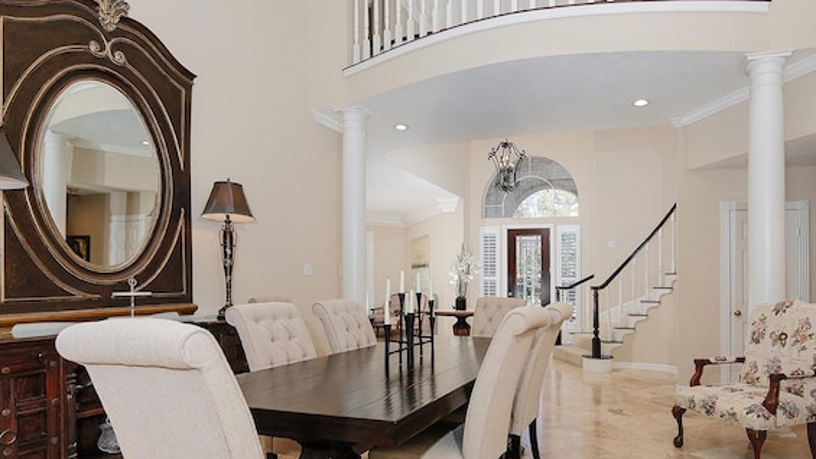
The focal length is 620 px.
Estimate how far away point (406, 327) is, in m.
3.129
